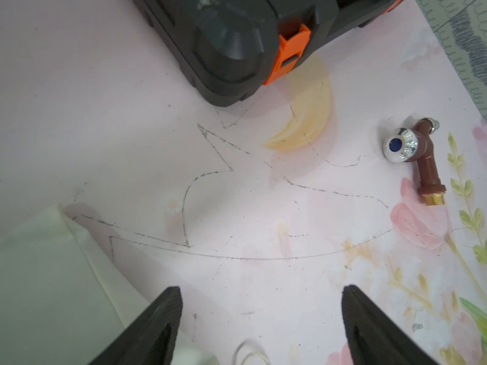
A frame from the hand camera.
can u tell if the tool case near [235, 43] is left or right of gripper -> left
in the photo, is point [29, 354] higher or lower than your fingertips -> lower
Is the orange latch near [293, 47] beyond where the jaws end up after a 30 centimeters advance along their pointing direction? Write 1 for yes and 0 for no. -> 0
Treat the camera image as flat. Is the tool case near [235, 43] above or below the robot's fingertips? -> above
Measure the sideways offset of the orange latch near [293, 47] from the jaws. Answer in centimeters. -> right by 2.6 centimeters
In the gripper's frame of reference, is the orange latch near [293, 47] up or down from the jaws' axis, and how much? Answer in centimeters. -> up by 10.2 centimeters
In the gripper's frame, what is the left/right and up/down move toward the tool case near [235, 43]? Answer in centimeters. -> left by 1.7 centimeters and up by 10.2 centimeters
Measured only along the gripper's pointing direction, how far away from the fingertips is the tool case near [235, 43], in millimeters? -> approx. 96 millimeters
